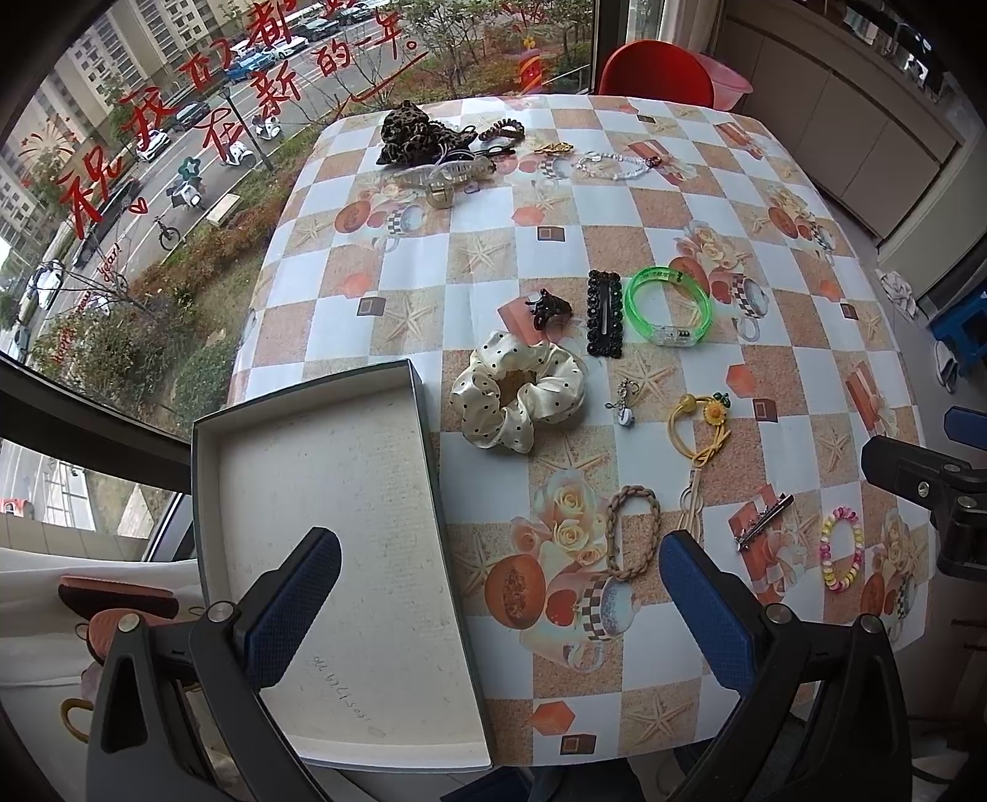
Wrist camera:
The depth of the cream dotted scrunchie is 25.1 cm.
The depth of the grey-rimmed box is 22.1 cm.
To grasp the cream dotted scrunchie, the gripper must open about 6.4 cm.
